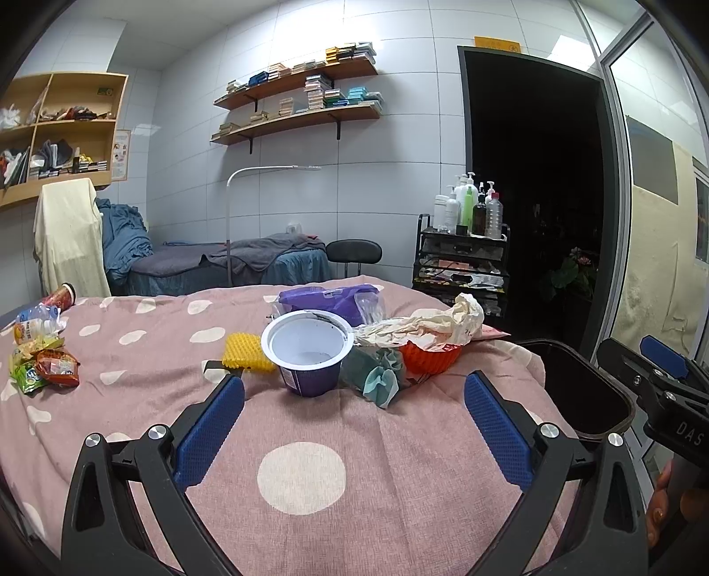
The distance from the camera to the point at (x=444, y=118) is 119.6 cm.
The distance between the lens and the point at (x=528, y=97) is 123.7 cm.
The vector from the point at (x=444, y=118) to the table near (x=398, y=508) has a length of 160.6 cm.
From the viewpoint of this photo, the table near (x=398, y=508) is 13.3 cm away.
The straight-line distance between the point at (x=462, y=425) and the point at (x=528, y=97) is 217.7 cm.
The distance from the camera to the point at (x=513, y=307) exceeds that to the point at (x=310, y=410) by 244.0 cm.
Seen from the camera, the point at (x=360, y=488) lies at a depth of 15.3 cm.
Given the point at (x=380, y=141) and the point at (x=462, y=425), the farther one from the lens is the point at (x=380, y=141).
